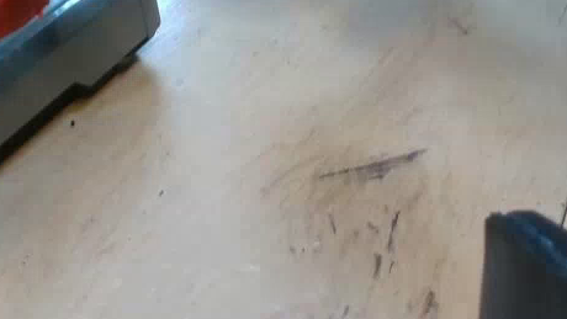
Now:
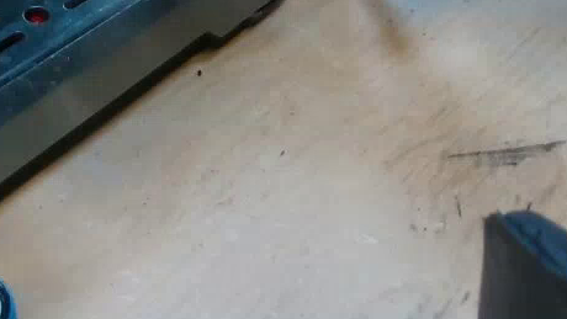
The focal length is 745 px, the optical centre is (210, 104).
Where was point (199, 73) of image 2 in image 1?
[72, 123]
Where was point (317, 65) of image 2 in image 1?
[189, 103]
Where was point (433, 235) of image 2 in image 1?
[311, 255]
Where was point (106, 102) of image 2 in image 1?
out of view
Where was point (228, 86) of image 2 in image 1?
[103, 133]
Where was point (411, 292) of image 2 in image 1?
[294, 314]
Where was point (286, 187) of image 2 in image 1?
[167, 227]
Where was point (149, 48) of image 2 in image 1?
[15, 105]
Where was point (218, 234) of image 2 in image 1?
[102, 284]
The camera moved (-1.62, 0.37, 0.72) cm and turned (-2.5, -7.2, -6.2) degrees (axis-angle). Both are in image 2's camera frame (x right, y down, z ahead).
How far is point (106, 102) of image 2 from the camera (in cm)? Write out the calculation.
Same point in image 1: out of view, so can't triangulate
Depth ~ 33.5 cm
